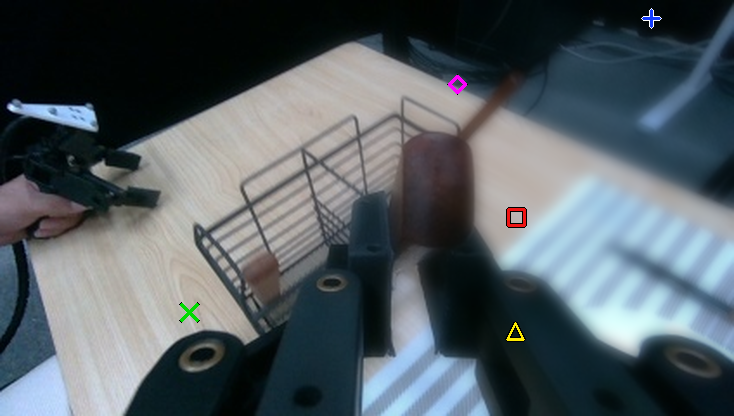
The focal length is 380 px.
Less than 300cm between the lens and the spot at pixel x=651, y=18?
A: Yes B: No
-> A
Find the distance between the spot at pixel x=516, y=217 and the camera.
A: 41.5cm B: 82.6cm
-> A
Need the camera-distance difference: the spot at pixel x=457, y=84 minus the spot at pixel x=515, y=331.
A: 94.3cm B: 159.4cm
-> B
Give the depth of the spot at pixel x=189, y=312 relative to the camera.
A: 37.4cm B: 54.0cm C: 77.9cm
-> A
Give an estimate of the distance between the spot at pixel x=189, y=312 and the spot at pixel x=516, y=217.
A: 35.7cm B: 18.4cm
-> A
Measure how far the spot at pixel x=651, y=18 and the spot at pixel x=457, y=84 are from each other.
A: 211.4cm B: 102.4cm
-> B
